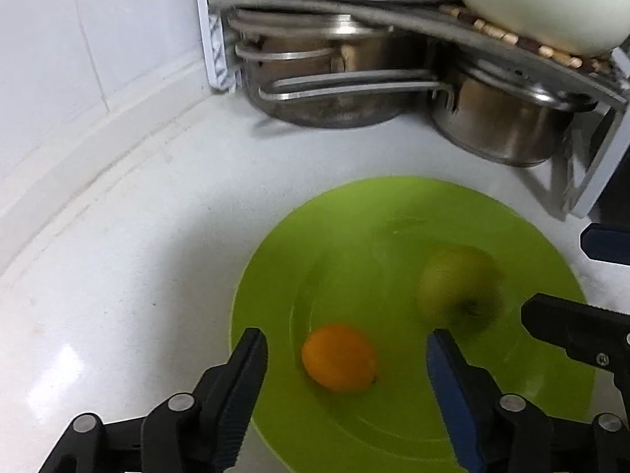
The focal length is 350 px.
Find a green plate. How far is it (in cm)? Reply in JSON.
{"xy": [345, 259], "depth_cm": 22.5}
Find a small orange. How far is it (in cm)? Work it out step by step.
Location: (339, 357)
Edge pixels: (301, 358), (376, 358)
Apparent span = 376 − 301 = 75 px
Physical span ≈ 3.6 cm
Distance from the camera = focal length × physical span ÷ apparent span = 350 × 3.6 ÷ 75 = 16.8 cm
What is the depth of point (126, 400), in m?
0.161
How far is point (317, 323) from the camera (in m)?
0.197
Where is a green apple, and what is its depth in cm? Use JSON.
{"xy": [459, 290], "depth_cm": 17.8}
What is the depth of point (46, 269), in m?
0.210
